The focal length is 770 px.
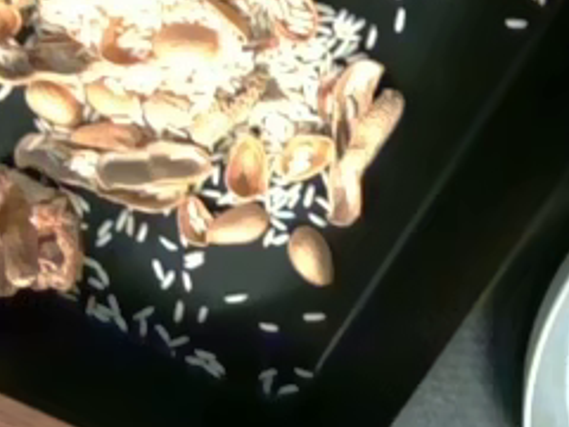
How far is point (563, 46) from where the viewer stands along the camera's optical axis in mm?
217

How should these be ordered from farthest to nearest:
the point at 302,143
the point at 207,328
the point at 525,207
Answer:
1. the point at 207,328
2. the point at 302,143
3. the point at 525,207

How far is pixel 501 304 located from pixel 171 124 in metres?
0.12

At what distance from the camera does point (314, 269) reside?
24.0 cm

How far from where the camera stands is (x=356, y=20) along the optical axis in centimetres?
21.5

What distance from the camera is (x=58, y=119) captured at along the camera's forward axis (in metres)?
0.21

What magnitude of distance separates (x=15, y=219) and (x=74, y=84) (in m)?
0.04

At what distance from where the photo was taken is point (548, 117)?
0.687ft

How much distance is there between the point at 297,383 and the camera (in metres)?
0.26

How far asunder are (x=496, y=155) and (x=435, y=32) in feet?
0.13

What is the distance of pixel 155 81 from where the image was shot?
8.18 inches

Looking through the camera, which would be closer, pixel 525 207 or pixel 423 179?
pixel 525 207

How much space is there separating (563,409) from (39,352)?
17.0 centimetres

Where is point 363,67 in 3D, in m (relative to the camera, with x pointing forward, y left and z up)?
(0.218, -0.023, 0.042)

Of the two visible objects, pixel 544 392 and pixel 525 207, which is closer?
pixel 525 207

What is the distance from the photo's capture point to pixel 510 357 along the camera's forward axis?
10.17 inches

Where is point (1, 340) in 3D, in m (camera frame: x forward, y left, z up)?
(0.219, 0.080, -0.035)

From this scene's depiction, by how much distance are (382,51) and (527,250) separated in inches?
3.11

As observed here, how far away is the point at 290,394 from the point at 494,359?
6.7 centimetres

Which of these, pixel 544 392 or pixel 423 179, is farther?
pixel 544 392

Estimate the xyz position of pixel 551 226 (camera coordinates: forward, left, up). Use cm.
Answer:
(24.2, -8.2, -0.4)

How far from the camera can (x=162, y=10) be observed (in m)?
0.20

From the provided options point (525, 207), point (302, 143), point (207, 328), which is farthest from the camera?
point (207, 328)
